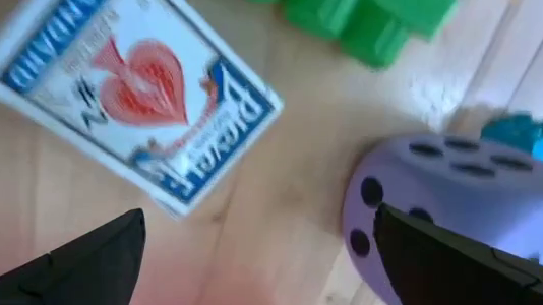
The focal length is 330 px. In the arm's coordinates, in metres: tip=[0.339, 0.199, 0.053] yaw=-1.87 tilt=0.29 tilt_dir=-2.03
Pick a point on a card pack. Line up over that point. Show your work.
Card pack: at (121, 102)
Going straight down, the gripper lands at: (231, 173)
Offset right in the image ≈ -0.043 m
Offset up in the image ≈ 0.035 m
Image right, in the arm's axes = (cos(yaw), sin(yaw)) = (cos(-1.87), sin(-1.87)) = (-0.295, -0.956)
Image up, in the arm's axes = (-sin(yaw), cos(yaw)) = (0.956, -0.295)
Move = offset right · image right + offset up · image up = -0.043 · (-0.295, -0.956) + 0.035 · (0.956, -0.295) = (0.046, 0.031) m
Goal = tip + move = (0.339, 0.199) + (0.046, 0.031) = (0.385, 0.230) m
Distance to move = √(0.046² + 0.031²) = 0.055 m
Already lined up (within 0.02 m)? 0.055 ≥ 0.02, so no
